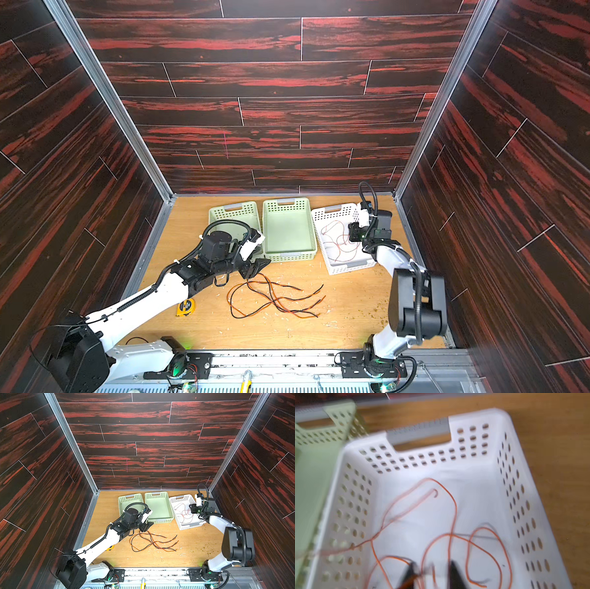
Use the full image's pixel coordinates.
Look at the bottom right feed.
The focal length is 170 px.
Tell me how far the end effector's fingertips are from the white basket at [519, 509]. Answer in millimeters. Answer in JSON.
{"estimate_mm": 118}
